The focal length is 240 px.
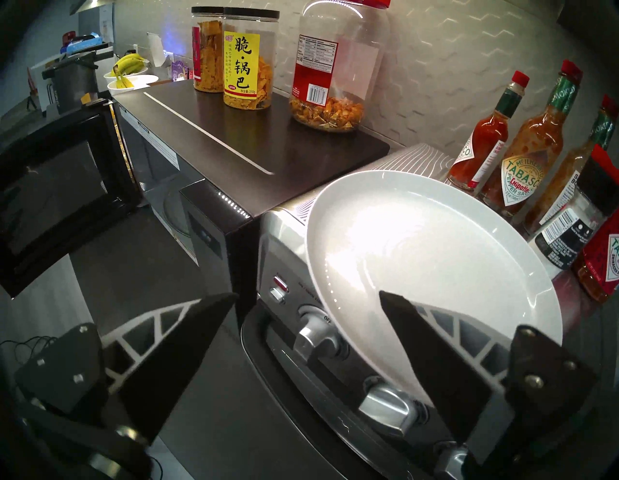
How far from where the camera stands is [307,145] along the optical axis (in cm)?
36.2

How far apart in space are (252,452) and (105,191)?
0.641m

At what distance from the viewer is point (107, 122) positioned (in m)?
0.431

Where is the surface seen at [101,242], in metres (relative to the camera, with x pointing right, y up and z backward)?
(-0.510, -0.018, -0.518)

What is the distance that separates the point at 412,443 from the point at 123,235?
27.18 inches

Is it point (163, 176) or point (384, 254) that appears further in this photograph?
point (163, 176)

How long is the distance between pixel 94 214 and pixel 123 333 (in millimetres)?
643

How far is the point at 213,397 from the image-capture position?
353 millimetres

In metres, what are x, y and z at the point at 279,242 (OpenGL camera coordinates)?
(-0.020, -0.006, -0.173)

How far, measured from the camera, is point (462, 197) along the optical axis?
0.196 meters

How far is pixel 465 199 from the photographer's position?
0.640ft

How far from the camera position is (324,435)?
17.1 cm

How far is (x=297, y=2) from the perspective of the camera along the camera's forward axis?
427 mm

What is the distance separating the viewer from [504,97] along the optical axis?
0.193 m

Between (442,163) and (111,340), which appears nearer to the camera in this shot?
(111,340)

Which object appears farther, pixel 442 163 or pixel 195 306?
pixel 442 163

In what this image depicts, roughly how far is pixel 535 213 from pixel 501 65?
24.0 centimetres
